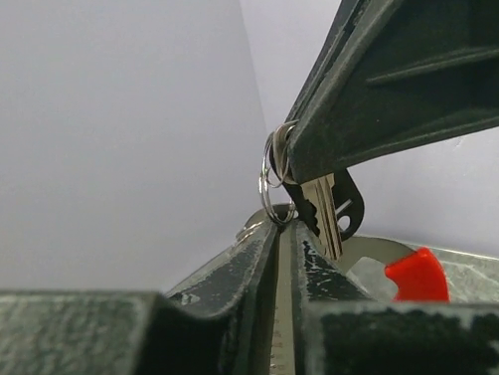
If someone pokes the left side of the silver key seen at (316, 190) from the camera's perspective, does it slide closer or farther with respect to the red clip seen at (417, 275)?
A: closer B: farther
Answer: A
Scanning the photo from top to bottom, which of the red clip seen at (417, 275) or the silver key seen at (316, 190) would you reach last?
A: the red clip B: the silver key
Answer: A
Which way should the camera pan to push the red clip seen at (417, 275) out of the frame as quickly as possible: right or left?
A: left B: right
Answer: A
